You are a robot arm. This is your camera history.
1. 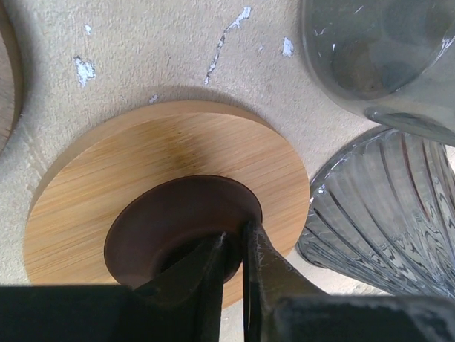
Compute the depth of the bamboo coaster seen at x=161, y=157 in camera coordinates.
Roughly 4.5 inches from the viewpoint.

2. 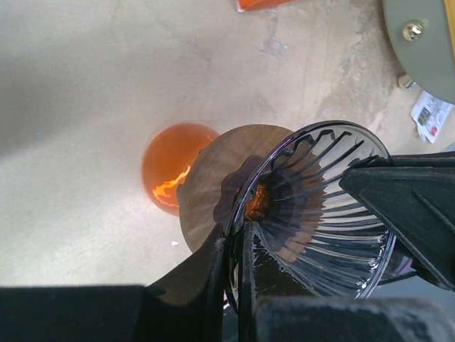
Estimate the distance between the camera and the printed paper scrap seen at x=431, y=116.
The camera is 18.9 inches from the printed paper scrap seen at x=431, y=116.

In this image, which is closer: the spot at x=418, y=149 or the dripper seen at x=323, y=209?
The dripper seen at x=323, y=209 is closer to the camera.

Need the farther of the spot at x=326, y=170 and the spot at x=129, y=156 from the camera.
It would be the spot at x=129, y=156.

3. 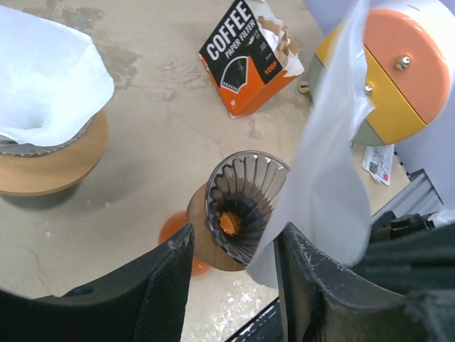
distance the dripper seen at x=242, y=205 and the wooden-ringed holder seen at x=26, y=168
Close to 7.7 inches.

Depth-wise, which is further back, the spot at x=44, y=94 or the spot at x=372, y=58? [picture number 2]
I think the spot at x=372, y=58.

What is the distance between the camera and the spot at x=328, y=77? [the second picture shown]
Approximately 14.9 inches.

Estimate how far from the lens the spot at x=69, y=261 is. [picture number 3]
Looks like 15.1 inches.

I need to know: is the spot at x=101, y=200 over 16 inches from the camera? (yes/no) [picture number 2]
No.

